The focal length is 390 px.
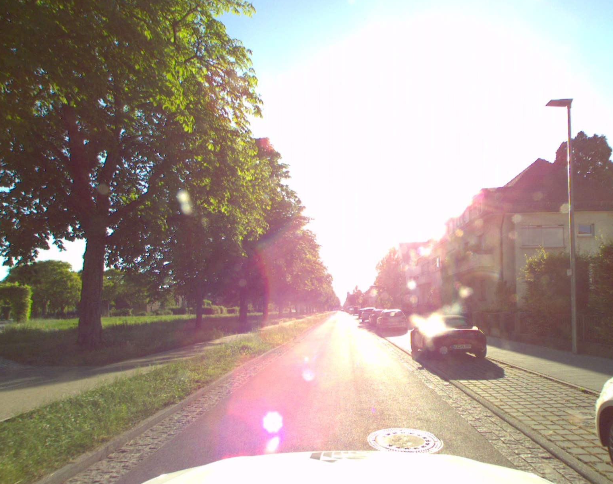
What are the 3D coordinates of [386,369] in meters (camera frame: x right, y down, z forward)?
(1.99, 3.07, 8.95)

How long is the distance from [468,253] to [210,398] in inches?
895

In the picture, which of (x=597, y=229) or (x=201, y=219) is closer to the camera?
(x=201, y=219)

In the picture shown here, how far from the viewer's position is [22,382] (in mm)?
8550

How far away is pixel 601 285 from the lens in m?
9.27

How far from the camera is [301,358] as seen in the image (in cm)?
1193

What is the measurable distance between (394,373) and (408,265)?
49386 millimetres

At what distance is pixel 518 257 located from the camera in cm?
2298

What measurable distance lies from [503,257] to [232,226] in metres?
17.0

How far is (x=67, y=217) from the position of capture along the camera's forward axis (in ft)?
42.0

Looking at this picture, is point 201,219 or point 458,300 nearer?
point 201,219

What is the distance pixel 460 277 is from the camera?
30406mm

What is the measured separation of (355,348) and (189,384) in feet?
27.2

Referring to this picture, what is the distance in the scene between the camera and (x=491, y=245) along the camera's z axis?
2404cm

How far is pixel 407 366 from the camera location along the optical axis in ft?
31.1

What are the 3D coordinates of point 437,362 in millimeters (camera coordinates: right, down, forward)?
(3534, 3184, 9744)

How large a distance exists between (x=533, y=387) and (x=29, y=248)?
1639 centimetres

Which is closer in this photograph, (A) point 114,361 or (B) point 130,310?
(A) point 114,361

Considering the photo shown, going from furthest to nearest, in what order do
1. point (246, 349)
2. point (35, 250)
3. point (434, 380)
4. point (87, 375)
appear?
point (35, 250) > point (246, 349) > point (87, 375) > point (434, 380)

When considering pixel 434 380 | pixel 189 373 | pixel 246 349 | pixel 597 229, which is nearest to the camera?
pixel 434 380

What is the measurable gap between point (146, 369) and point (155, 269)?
1209 centimetres

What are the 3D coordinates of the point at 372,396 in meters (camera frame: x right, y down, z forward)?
(1.15, 2.62, 6.25)

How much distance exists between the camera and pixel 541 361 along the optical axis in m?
8.74
